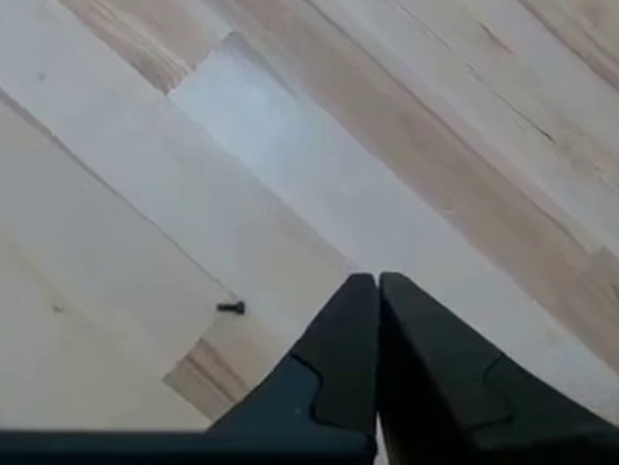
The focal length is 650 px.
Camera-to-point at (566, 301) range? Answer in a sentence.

The point at (566, 301) sits 29.3cm from the camera.

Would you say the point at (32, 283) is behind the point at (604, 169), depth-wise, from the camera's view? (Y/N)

N

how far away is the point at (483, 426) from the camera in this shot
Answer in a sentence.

The distance between the camera and the point at (483, 426) comes out to 6.1cm.

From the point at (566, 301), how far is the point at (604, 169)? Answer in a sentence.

A straight line from the point at (566, 301) to the point at (604, 169) would be 6.7cm long.

